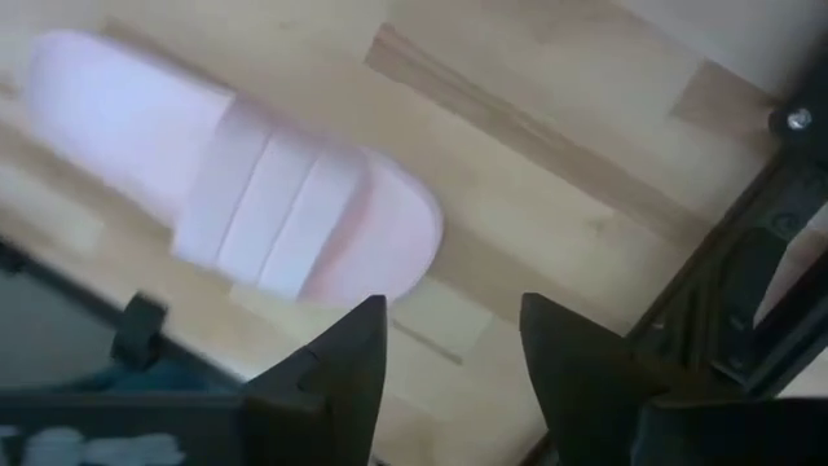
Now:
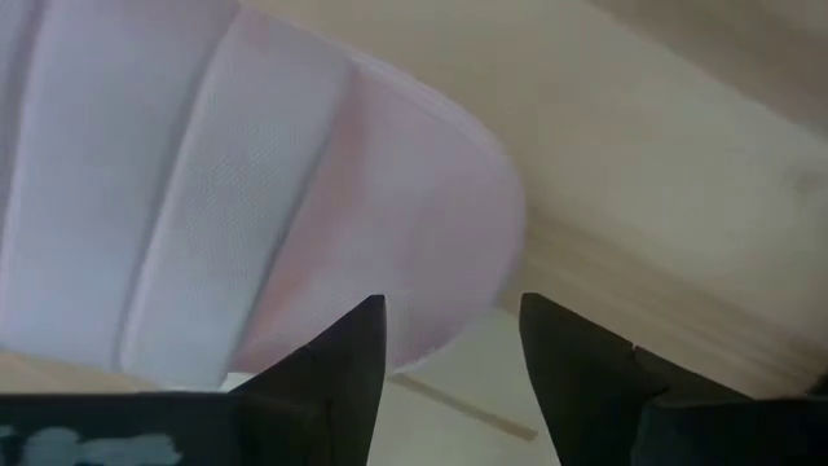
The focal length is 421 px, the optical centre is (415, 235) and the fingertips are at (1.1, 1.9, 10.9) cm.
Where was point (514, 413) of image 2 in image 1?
[446, 342]
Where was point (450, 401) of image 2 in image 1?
[408, 331]
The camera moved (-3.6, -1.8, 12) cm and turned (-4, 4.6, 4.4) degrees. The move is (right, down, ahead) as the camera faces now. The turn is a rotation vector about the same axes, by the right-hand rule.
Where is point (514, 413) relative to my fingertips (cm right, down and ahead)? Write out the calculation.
Same point in image 1: (446, 342)
Lens distortion: small
Corrected for the turn = (446, 342) rotated by (4, -4.6, -4.4) degrees = (419, 310)
Shift in y = 310 - 413 = -103 px
Pixels from centre = 310 - 235 = 75 px
Depth = (focal length * move down - pixels from centre * move ahead) / shift = (421 * (-1.8) - 75 * 12) / (-103) = (-757.8 - 900) / (-103) = -1657.8 / (-103) = 16.1 cm
Right of the camera = (x - centre x) * depth / focal length = (514 - 415) * 16.1 / 421 = 3.8 cm
Down from the camera = (y - centre y) * depth / focal length = (413 - 235) * 16.1 / 421 = 6.8 cm
Offset = (right, down, depth) - fingertips = (3.8, 6.8, 16.1) - (1.1, 1.9, 10.9) = (2.7, 4.9, 5.2) cm
Between the fingers? no
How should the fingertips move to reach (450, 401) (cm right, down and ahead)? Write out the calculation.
Same point in image 1: (408, 331)
Lens distortion: small
Corrected for the turn = (408, 331) rotated by (4, -4.6, -4.4) degrees = (381, 302)
Shift in y = 302 - 401 = -99 px
Pixels from centre = 302 - 235 = 67 px
Depth = (focal length * move down - pixels from centre * move ahead) / shift = (421 * (-1.8) - 67 * 12) / (-99) = (-757.8 - 804) / (-99) = -1561.8 / (-99) = 15.8 cm
Right of the camera = (x - centre x) * depth / focal length = (450 - 415) * 15.8 / 421 = 1.3 cm
Down from the camera = (y - centre y) * depth / focal length = (401 - 235) * 15.8 / 421 = 6.2 cm
Offset = (right, down, depth) - fingertips = (1.3, 6.2, 15.8) - (1.1, 1.9, 10.9) = (0.2, 4.3, 4.9) cm
Between the fingers? no
